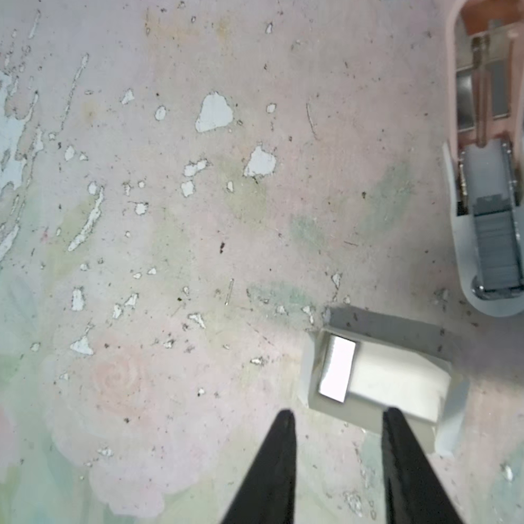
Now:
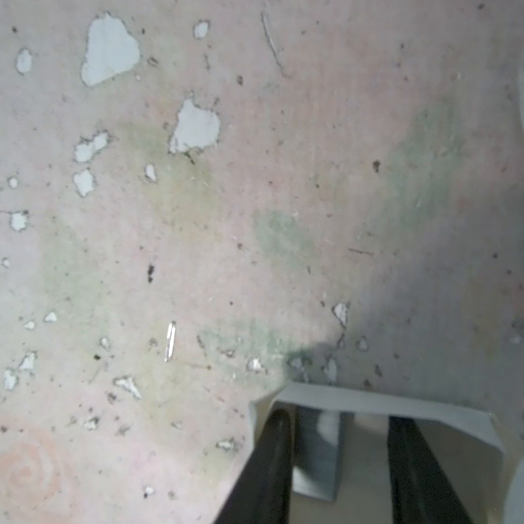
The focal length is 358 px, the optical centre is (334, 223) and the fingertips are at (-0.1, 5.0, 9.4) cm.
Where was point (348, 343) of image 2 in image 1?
[339, 298]
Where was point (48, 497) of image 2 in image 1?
[130, 395]
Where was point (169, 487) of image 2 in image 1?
[215, 389]
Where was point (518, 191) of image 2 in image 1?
[441, 215]
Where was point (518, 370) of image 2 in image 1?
[436, 320]
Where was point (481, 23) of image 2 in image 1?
[425, 122]
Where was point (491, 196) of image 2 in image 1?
[426, 217]
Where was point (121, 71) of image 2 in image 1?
[220, 126]
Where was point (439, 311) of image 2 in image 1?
[393, 282]
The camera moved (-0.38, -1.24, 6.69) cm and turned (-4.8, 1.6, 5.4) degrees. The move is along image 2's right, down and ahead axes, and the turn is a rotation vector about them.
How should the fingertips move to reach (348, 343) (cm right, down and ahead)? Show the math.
In image 1: (339, 298)
Lens distortion: small
Corrected for the turn = (339, 298) rotated by (4.8, -1.6, -5.4) degrees = (335, 267)
Disparity in y = 267 - 343 = -76 px
Pixels from centre = 267 - 223 = 44 px
Depth = (focal length * move down - pixels from centre * move ahead) / disparity = (358 * (-1.24) - 44 * 6.69) / (-76) = (-443.92 - 294.36) / (-76) = -738.28 / (-76) = 9.7 cm
Right of the camera: about 0.4 cm
Down from the camera: about 3.0 cm
From the fingertips = (right, down, depth) - fingertips = (0.4, 3.0, 9.7) - (-0.1, 5.0, 9.4) = (0.5, -2.0, 0.3) cm
Is that point where the fingertips would close? maybe
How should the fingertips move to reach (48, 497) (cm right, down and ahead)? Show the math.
In image 1: (130, 395)
Lens distortion: small
Corrected for the turn = (130, 395) rotated by (4.8, -1.6, -5.4) degrees = (140, 380)
Disparity in y = 380 - 497 = -117 px
Pixels from centre = 380 - 223 = 157 px
Depth = (focal length * move down - pixels from centre * move ahead) / disparity = (358 * (-1.24) - 157 * 6.69) / (-117) = (-443.92 - 1050.33) / (-117) = -1494.25 / (-117) = 12.8 cm
Right of the camera: about -10.4 cm
Down from the camera: about 9.2 cm
From the fingertips = (right, down, depth) - fingertips = (-10.4, 9.2, 12.8) - (-0.1, 5.0, 9.4) = (-10.3, 4.2, 3.4) cm
Is that point where the fingertips would close? no
